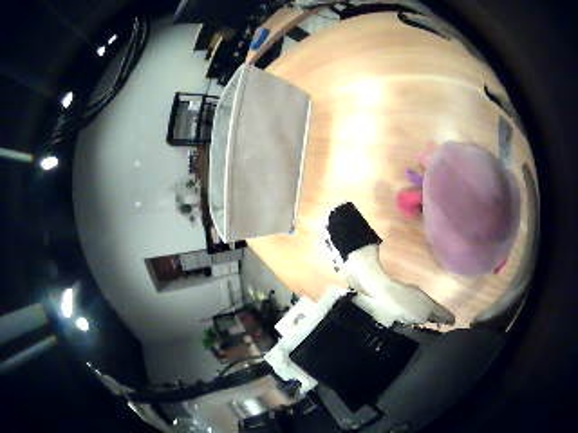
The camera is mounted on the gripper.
Q: Estimate the true distance between the spot at (190, 235) and the spot at (194, 154). Report lengths in feet.
A: 4.8
Q: Estimate the true distance between the spot at (279, 110) and the spot at (315, 96). Report lengths in feet.
A: 0.3
Q: Estimate the true distance between the spot at (215, 239) and the spot at (177, 148). Report lengths in feet.
A: 5.8
Q: What's the range from the camera to the spot at (194, 154)? Report lengths in feet.
A: 6.0
Q: i need the depth for the spot at (282, 136)
Report lengths in feet.
A: 0.8
